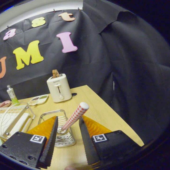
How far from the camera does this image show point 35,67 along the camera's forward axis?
0.608 meters

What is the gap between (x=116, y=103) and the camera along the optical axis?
2.700 feet

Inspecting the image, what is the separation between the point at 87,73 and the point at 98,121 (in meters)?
0.593

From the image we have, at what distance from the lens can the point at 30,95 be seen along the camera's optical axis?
64.3 cm

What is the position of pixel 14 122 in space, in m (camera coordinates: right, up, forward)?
(-0.224, -0.149, 0.135)

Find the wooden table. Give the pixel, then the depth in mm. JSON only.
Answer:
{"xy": [104, 118], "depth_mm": 243}

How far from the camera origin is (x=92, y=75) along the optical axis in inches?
30.29

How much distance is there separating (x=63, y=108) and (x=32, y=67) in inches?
22.91

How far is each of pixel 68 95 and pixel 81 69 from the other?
399mm

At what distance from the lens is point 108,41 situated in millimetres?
623

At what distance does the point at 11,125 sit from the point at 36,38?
34.91 inches

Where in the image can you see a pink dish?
(3, 103)

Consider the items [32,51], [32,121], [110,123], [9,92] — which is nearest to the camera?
[110,123]

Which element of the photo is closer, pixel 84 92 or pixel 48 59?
pixel 84 92

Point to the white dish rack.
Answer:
(6, 119)

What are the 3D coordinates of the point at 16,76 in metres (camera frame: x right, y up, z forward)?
(-0.707, 0.109, 0.559)

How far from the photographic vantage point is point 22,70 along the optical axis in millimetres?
567

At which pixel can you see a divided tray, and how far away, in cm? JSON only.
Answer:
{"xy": [38, 99], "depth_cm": 48.2}

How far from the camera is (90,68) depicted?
75.2 cm

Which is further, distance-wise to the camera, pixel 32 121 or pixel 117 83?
pixel 117 83

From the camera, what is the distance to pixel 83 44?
68.2 centimetres

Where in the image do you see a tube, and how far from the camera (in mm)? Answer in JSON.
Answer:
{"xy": [12, 95], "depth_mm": 390}
